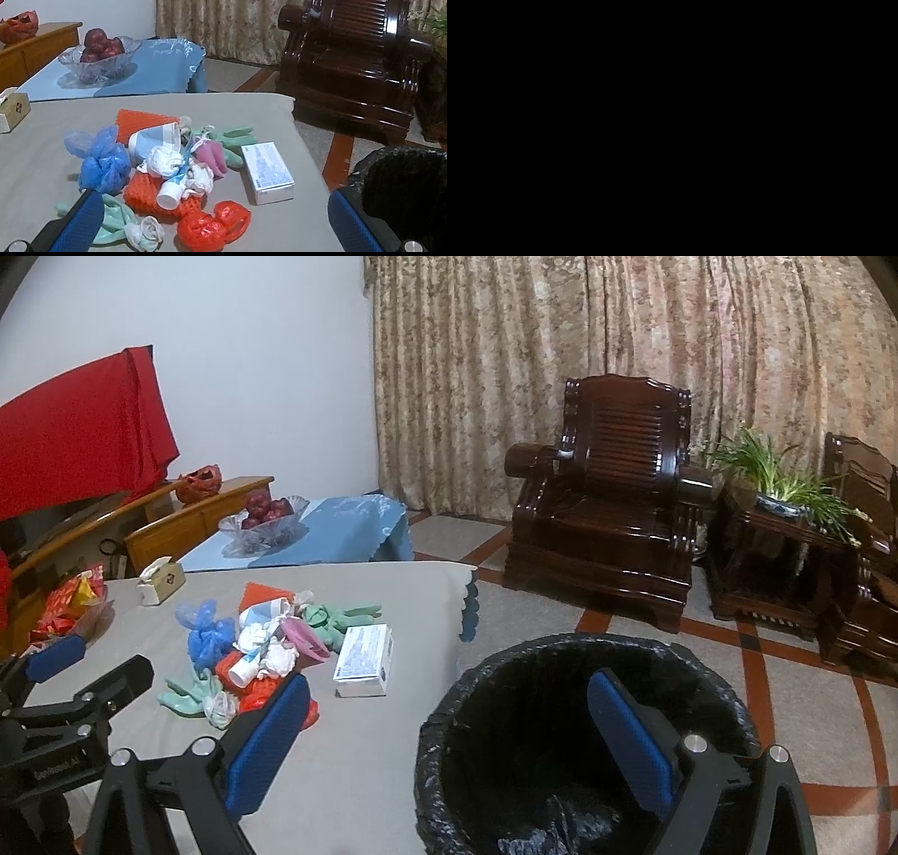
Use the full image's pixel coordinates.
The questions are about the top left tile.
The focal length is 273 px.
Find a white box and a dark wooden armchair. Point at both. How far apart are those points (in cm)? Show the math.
White box: at (268, 179), depth ≈ 36.6 cm
Dark wooden armchair: at (351, 52), depth ≈ 156.1 cm
Gap across the image ≈ 93.5 cm
Depth gap = 156.1 − 36.6 = 119.5 cm
Distance = √(gap across the image² + depth gap²) = √(93.5² + 119.5²) = 151.7 cm
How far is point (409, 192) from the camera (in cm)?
41.2
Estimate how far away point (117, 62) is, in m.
0.710
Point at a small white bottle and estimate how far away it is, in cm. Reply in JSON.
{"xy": [168, 196], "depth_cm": 30.5}
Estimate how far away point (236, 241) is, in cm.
31.2
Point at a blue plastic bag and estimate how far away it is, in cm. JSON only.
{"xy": [101, 158], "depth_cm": 35.6}
